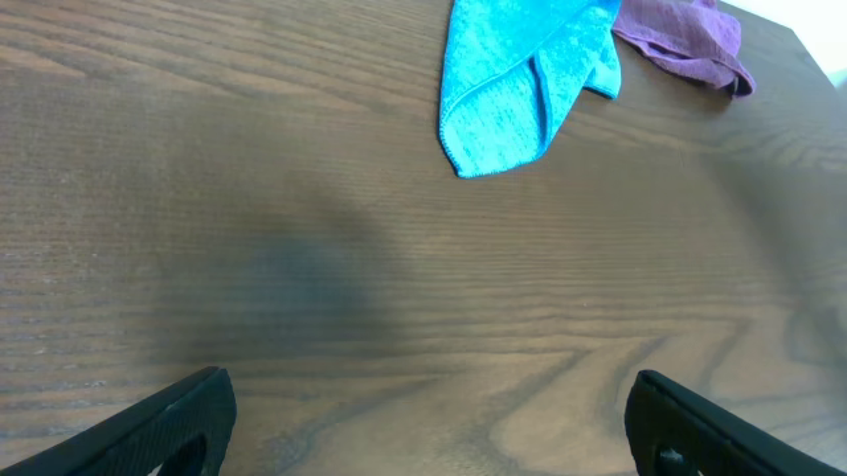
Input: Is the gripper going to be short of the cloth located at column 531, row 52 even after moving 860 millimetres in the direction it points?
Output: nope
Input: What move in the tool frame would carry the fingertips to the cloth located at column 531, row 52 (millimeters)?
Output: right 95 millimetres, up 53 millimetres, forward 351 millimetres
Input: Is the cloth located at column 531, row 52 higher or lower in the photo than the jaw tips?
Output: higher
